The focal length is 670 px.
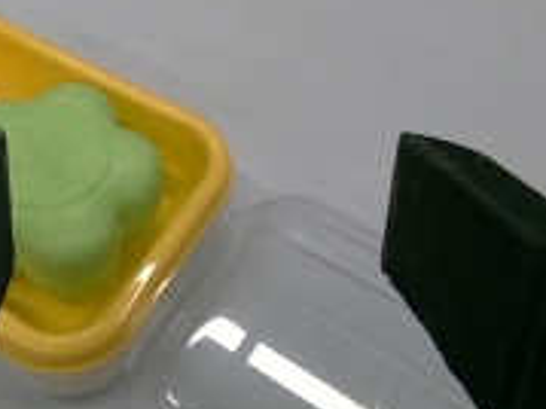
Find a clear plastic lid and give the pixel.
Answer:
(321, 386)

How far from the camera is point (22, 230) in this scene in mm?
168

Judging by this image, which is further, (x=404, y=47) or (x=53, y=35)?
(x=404, y=47)

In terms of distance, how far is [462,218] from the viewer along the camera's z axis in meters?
0.090

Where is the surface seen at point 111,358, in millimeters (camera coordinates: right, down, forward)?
(-42, 40, 169)

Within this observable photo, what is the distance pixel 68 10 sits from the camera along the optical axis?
275mm

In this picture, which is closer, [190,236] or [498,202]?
[498,202]

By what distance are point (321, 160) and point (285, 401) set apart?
3.58 inches

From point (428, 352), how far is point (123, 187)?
10.7 cm

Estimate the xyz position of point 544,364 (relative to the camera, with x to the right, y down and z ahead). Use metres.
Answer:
(0.028, 0.017, 0.080)

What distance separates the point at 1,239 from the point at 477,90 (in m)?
0.236

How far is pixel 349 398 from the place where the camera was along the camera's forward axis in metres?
0.206

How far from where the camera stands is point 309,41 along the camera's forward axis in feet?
0.946

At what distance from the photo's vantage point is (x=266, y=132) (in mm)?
256

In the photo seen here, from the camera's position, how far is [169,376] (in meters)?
0.198

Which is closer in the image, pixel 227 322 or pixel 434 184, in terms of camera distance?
pixel 434 184

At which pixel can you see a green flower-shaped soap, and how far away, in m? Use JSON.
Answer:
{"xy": [68, 187], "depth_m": 0.174}

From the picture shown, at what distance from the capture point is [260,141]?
253 millimetres
